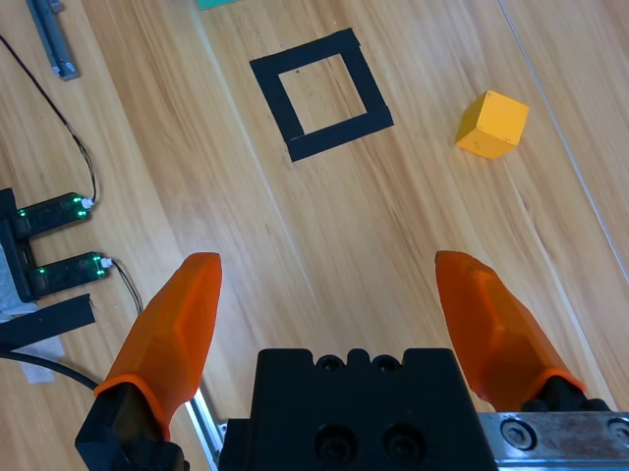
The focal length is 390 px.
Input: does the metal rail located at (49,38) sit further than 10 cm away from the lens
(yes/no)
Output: yes
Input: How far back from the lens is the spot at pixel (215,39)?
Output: Somewhere near 35 cm.
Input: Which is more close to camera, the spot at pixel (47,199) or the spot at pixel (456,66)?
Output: The spot at pixel (47,199) is in front.
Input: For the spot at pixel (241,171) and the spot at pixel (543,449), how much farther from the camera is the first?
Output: Around 27 cm deeper.
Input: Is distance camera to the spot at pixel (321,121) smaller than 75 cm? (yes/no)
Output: yes
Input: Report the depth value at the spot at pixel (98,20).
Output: 34 cm, roughly.
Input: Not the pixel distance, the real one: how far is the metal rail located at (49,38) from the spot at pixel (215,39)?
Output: Around 14 cm, point to point.
